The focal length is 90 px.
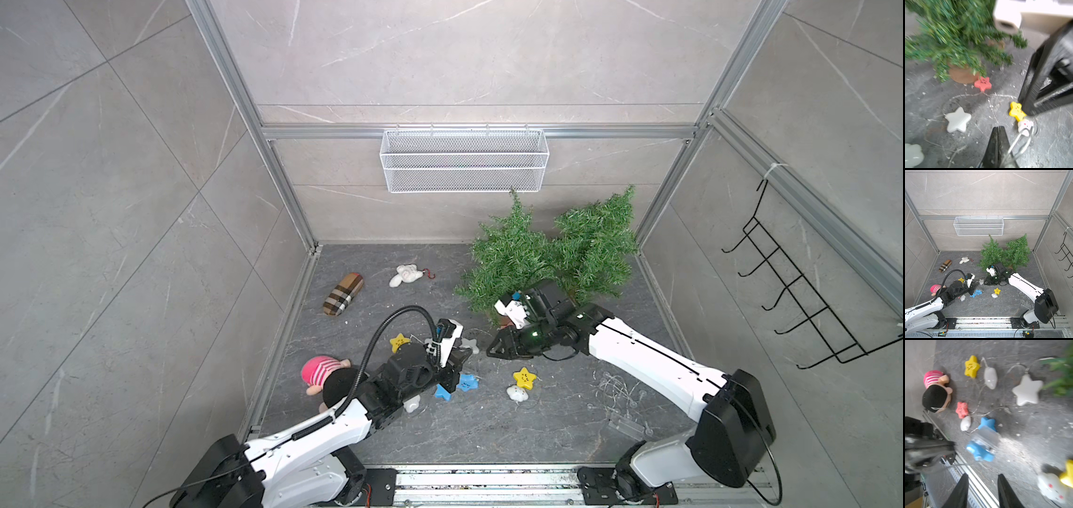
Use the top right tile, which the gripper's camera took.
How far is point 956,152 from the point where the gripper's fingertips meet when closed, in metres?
0.17

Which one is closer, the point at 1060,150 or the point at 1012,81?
the point at 1060,150

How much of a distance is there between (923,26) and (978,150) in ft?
0.83

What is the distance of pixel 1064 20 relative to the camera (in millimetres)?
73

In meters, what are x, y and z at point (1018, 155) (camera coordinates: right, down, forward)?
(0.072, 0.161, 0.225)

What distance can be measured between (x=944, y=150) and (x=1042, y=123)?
276 millimetres

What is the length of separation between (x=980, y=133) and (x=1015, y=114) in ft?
0.36

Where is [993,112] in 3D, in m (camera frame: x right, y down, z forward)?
(0.015, 0.081, 0.283)

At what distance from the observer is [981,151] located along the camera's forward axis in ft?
0.73

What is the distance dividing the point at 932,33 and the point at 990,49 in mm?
116

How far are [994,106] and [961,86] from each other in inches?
4.95

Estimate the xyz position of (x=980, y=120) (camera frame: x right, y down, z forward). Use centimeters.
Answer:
(-2.1, 9.2, 26.6)

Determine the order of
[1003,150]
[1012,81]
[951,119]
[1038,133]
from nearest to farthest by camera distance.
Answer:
[1003,150]
[951,119]
[1038,133]
[1012,81]

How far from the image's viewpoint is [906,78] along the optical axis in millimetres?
306

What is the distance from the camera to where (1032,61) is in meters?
0.10

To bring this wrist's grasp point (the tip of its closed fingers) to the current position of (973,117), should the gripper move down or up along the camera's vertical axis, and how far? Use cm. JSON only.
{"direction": "down", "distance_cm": 3.9}

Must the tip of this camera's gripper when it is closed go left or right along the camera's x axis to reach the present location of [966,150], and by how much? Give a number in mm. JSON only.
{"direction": "left", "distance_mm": 60}

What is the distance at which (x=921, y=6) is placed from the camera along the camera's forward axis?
0.15m

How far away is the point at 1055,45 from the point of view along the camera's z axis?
0.224ft

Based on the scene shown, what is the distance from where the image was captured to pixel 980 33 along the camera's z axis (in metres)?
0.18

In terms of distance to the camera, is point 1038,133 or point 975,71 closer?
point 975,71

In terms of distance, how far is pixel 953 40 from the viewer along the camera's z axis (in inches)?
6.90

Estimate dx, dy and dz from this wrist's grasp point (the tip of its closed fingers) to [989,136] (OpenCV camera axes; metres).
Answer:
(-0.008, 0.078, 0.148)

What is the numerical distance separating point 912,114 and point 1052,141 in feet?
1.23

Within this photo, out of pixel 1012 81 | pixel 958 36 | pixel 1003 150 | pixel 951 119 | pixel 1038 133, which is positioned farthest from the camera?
pixel 1012 81

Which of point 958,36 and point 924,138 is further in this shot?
point 924,138

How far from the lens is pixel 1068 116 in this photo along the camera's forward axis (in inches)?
12.58
